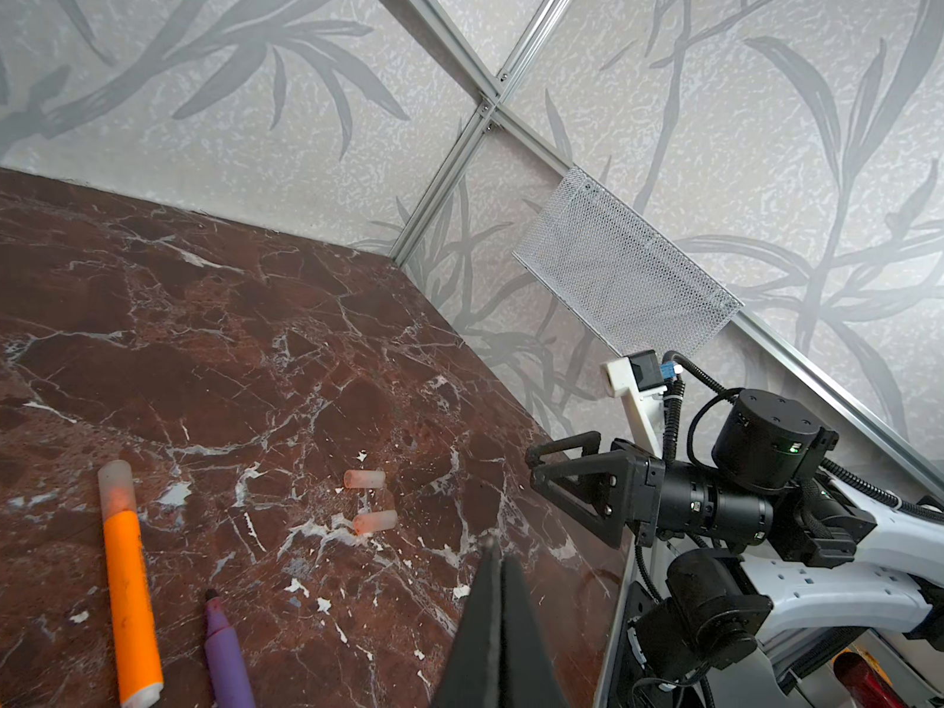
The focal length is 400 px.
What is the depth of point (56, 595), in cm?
20.4
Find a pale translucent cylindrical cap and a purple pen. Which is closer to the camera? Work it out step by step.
Pale translucent cylindrical cap: pixel (114, 478), depth ≈ 24.6 cm
Purple pen: pixel (220, 647), depth ≈ 22.2 cm
Depths: 22.2 < 24.6
Closer: purple pen
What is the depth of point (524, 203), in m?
0.824
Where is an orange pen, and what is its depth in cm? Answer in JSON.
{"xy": [134, 625], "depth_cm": 20.4}
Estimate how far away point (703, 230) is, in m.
0.696
